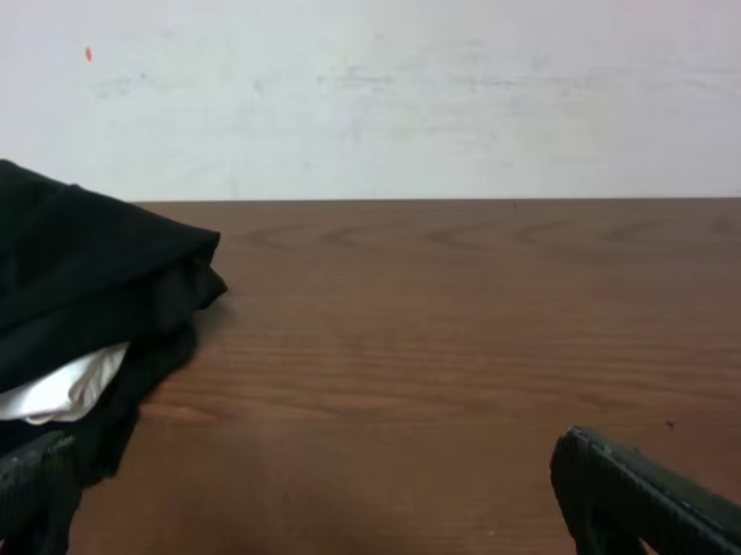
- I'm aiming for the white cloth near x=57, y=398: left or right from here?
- Left.
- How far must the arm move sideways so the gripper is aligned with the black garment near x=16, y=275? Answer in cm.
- 17.0 cm to the left.
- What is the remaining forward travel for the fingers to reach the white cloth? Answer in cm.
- ~12.1 cm.
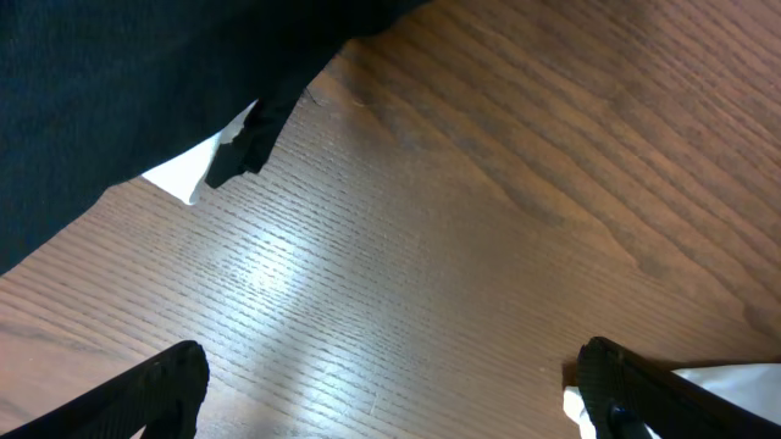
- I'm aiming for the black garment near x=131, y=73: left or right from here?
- Left.
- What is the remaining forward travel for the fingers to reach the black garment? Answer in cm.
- ~3.4 cm.
